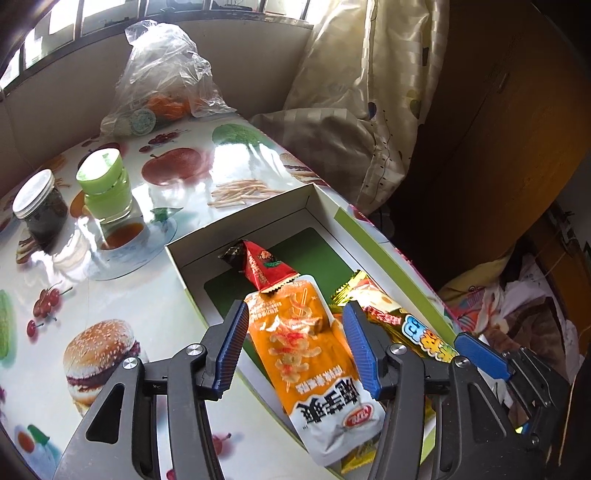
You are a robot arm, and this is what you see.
Of the spot at pixel [193, 263] and the spot at pixel [288, 442], the lower depth value goes to the spot at pixel [288, 442].
Of the spot at pixel [445, 206] and the spot at pixel [334, 375], the lower depth value goes to the spot at pixel [334, 375].
Of the spot at pixel [461, 280] and the spot at pixel [219, 301], the lower depth value goes to the spot at pixel [219, 301].
The depth of the spot at pixel [241, 93] is 465mm.
The actual distance between the spot at pixel [445, 206] and the spot at pixel [241, 93] is close to 783mm.
